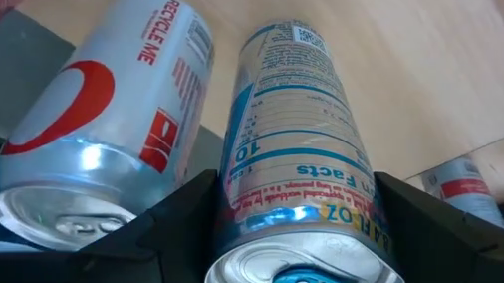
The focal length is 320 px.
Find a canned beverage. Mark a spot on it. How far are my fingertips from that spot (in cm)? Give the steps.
Where the fingertips would meet: pixel (295, 184), depth ≈ 11.0 cm
Canned beverage: pixel (94, 156), depth ≈ 10.1 cm
Ahead = object depth − fingertip depth = 10.1 − 11.0 = -0.9 cm
Right of the fingertips ≈ -6.4 cm
Down from the fingertips ≈ -1.0 cm
Distance = √(ahead² + right² + down²) = √((-0.9)² + (-6.4)² + (-1.0)²) = 6.5 cm
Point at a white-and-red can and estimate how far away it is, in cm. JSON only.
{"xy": [454, 183], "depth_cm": 32.2}
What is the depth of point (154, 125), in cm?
11.9
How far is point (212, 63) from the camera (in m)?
0.190
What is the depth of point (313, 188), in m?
0.078
